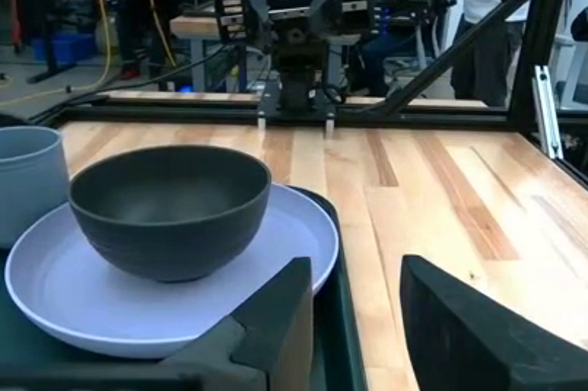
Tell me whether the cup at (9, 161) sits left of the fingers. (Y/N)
Y
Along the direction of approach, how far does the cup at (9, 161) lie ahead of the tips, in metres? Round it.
About 0.27 m
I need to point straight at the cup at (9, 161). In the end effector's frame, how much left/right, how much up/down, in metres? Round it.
0.26 m to the left and 0.05 m down
